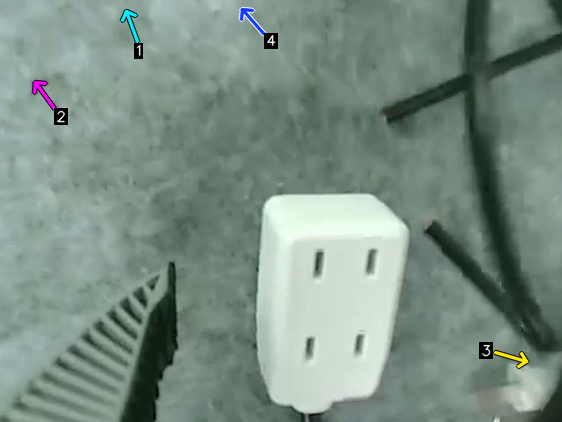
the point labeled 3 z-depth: 16.6 centimetres
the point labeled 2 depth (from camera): 12.4 centimetres
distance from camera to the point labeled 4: 13.1 centimetres
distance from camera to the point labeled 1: 12.5 centimetres
